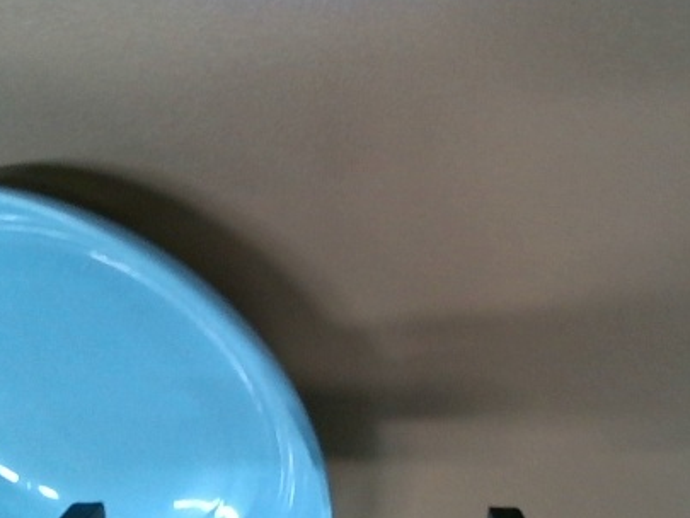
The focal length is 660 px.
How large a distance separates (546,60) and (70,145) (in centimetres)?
12.9

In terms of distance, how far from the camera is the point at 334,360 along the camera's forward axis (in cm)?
20.0

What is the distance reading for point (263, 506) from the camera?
221mm

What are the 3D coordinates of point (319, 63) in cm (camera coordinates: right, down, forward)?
(-0.6, -4.8, 16.4)

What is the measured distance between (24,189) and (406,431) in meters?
0.137

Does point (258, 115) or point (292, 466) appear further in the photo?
point (292, 466)

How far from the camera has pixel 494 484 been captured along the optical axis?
209mm

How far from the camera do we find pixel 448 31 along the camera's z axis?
15.5 cm

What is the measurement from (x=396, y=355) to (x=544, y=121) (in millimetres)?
78

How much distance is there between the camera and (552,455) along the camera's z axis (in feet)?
0.654

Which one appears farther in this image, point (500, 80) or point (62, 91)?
point (62, 91)

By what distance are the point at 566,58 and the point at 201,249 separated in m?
0.110

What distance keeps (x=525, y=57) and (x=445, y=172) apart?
0.033 m

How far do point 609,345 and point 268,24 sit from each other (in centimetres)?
12.3

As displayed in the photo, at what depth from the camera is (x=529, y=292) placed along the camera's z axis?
0.585 feet

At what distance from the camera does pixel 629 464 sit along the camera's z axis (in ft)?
0.640

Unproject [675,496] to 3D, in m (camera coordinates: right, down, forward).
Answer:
(0.101, 0.073, 0.197)

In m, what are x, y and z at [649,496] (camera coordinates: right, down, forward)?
(0.094, 0.073, 0.199)

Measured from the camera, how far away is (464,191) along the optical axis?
170mm

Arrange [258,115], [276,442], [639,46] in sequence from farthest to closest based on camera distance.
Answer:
[276,442], [258,115], [639,46]

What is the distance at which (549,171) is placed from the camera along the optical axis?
16.4 centimetres

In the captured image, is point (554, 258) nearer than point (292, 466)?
Yes

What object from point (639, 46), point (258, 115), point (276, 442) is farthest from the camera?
point (276, 442)
